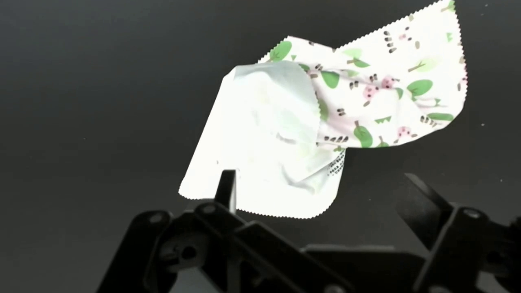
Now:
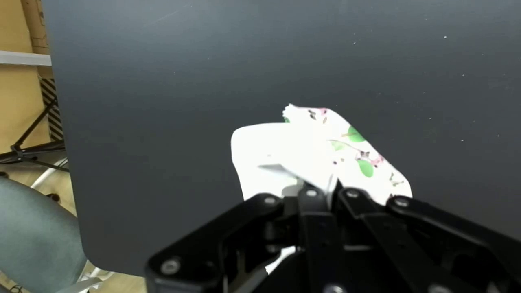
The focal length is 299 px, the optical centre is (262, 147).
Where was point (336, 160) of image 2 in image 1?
moved
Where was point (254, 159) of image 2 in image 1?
moved
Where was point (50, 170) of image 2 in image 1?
out of view
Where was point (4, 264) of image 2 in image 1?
out of view
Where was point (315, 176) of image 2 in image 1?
moved
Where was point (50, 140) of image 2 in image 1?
out of view
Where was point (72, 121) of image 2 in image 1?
out of view
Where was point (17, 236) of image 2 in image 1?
out of view
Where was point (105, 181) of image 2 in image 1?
out of view
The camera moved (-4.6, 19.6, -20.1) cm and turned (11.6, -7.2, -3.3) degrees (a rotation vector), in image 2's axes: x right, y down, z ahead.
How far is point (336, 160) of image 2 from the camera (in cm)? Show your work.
Match in image 1: it moved, so can't triangulate
Estimated depth: about 15.9 cm
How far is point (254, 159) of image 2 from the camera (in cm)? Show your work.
Match in image 1: it moved, so can't triangulate
Estimated depth: about 16.4 cm
